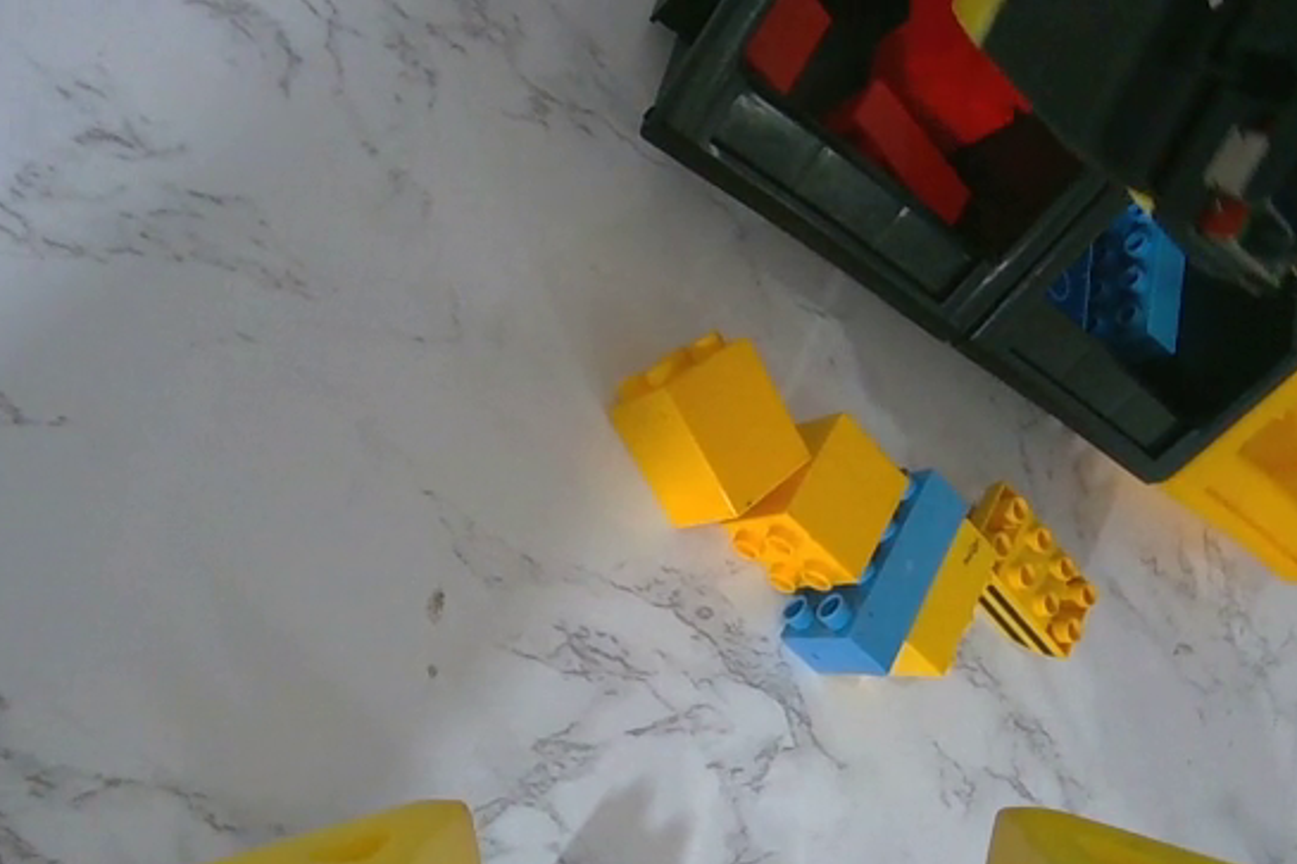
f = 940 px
In a camera coordinate system whose z axis points into the scene, would the small blue brick at <1138, 263> sit at a higher z than the yellow brick at <705, 424>?
Answer: yes
If the small blue brick at <1138, 263> should be pushed toward the yellow brick at <705, 424>, do the fingers go on its right or left side in the camera image?
Answer: right
If rows were numbered upward starting from the bottom edge, which of the yellow brick at <705, 424> or the small blue brick at <1138, 263> would be in a higher-numbered row?
Answer: the small blue brick
In pixel coordinates where y counts downward from the top row, which of the small blue brick at <1138, 263> or the yellow brick at <705, 424> has the larger y value?
Answer: the yellow brick
Which is horizontally closer to the image's left edge, the small blue brick at <1138, 263> or the yellow brick at <705, 424>?
Answer: the yellow brick
